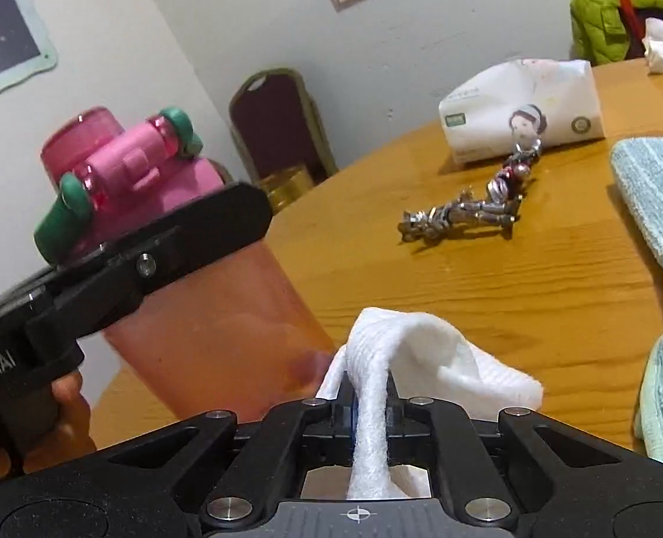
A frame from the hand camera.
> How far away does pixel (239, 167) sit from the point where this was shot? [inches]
79 in.
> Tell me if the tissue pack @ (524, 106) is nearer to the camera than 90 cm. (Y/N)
Y.
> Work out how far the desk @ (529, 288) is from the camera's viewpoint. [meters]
0.23 m.
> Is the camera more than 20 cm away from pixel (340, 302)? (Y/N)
Y.
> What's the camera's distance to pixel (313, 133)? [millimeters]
1663 mm.
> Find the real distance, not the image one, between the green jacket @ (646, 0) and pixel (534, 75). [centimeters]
107 cm.
